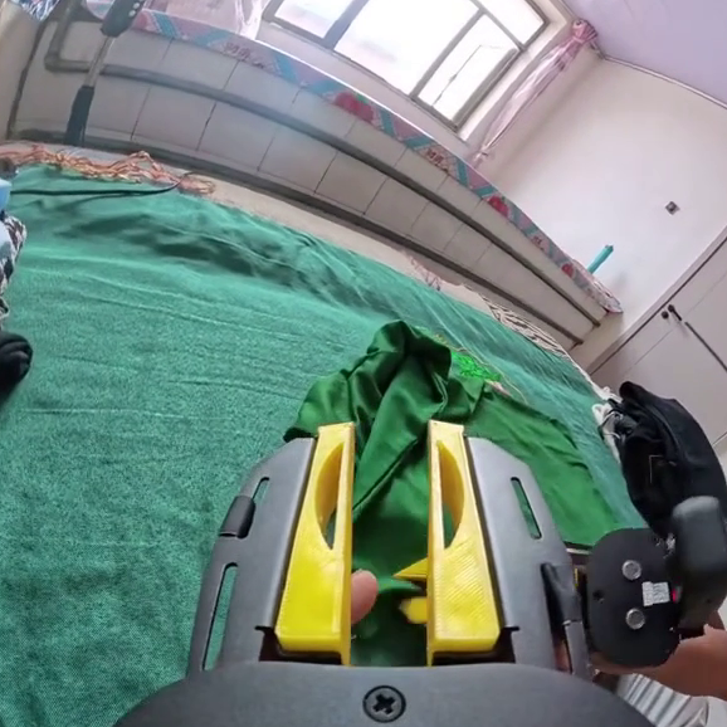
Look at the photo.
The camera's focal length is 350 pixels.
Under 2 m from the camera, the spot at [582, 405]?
Yes.
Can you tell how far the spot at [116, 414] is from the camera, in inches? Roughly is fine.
11 in.
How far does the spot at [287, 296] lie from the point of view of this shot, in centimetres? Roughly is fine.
58 cm.
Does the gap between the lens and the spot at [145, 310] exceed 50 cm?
No.
